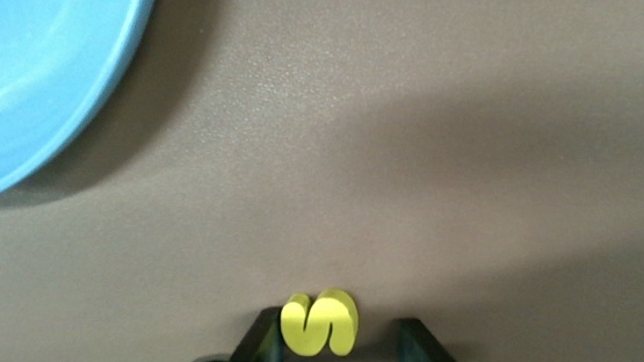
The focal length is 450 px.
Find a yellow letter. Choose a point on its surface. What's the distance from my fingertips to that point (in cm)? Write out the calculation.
Where the fingertips would meet: pixel (344, 334), depth ≈ 16.4 cm
Yellow letter: pixel (308, 325), depth ≈ 14.3 cm
Forward = object depth − fingertip depth = 14.3 − 16.4 = -2.1 cm
Right of the fingertips ≈ -1.0 cm
Down from the fingertips ≈ -1.1 cm
Straight-line distance = √(forward² + right² + down²) = √((-2.1)² + (-1.0)² + (-1.1)²) = 2.6 cm
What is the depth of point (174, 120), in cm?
15.0
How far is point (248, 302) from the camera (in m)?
0.155
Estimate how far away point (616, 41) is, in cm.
13.1
